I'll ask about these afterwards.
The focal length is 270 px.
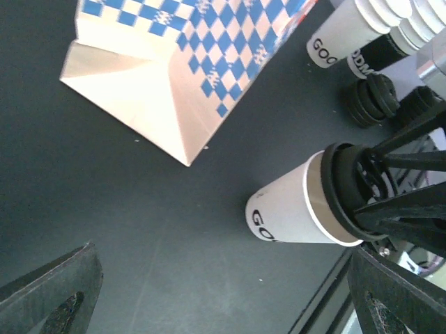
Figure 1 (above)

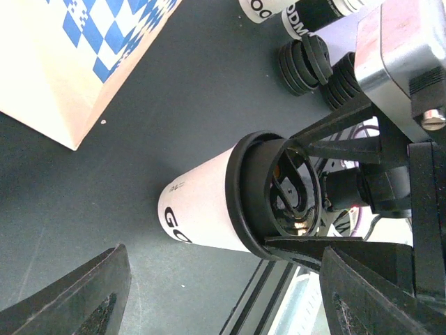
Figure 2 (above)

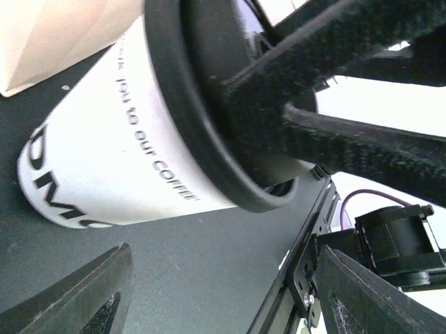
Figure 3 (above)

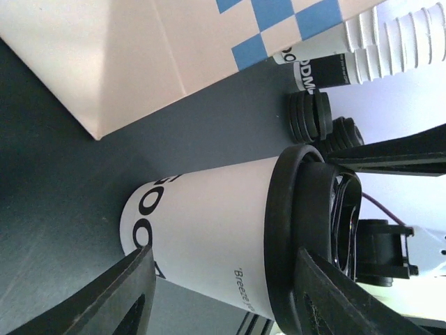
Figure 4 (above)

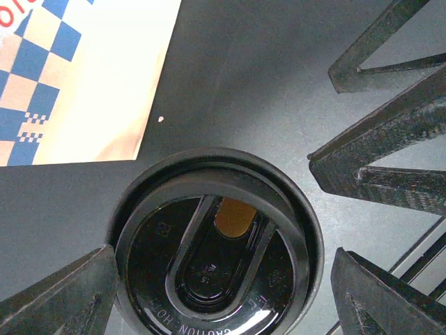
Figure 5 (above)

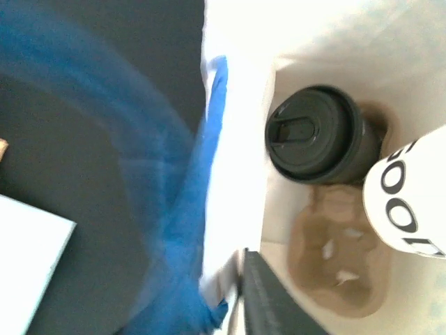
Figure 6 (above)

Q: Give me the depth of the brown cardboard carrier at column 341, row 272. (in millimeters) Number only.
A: 289
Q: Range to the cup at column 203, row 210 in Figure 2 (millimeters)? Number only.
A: 190
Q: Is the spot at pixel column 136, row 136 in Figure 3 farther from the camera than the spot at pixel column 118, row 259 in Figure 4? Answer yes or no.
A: no
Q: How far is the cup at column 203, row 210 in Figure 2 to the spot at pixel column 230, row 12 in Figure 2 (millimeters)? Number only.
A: 328
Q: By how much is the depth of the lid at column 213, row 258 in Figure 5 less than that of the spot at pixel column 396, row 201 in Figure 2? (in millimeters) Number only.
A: 246
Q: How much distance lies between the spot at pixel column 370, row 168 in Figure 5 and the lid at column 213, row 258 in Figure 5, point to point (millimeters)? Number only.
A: 64
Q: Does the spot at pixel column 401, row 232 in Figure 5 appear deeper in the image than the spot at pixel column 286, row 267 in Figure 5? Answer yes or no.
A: yes
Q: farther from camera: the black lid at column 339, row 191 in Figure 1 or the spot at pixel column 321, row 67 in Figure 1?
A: spot at pixel column 321, row 67 in Figure 1
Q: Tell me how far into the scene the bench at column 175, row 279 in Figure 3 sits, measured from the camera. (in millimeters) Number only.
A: 188
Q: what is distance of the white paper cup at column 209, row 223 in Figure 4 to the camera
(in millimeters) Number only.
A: 118
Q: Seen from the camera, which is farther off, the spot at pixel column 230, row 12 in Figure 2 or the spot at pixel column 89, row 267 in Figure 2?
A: spot at pixel column 230, row 12 in Figure 2
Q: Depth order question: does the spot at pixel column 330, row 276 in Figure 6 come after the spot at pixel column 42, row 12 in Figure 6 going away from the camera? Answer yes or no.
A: no
